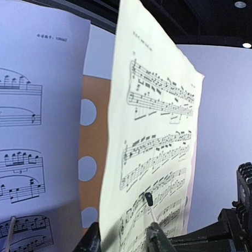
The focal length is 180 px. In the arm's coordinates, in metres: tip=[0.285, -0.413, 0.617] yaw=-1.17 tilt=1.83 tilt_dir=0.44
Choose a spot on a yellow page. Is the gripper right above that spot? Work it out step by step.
Yellow page: pixel (157, 136)
Spot straight below the gripper: (125, 230)
Error right in the image ≈ 0.014 m
Error up in the image ≈ 0.030 m
Image right, in the arm's axes = (cos(yaw), sin(yaw)) = (cos(-1.17), sin(-1.17)) = (0.390, -0.921)
Image up, in the arm's axes = (-sin(yaw), cos(yaw)) = (0.921, 0.390)
Move = error right · image right + error up · image up = 0.014 · (0.390, -0.921) + 0.030 · (0.921, 0.390) = (0.033, -0.001) m
Goal = tip + move = (0.285, -0.413) + (0.033, -0.001) = (0.318, -0.414) m
Length of the move = √(0.033² + (-0.001)²) = 0.033 m
Lined up (within 0.02 m)? 0.033 ≥ 0.02, so no
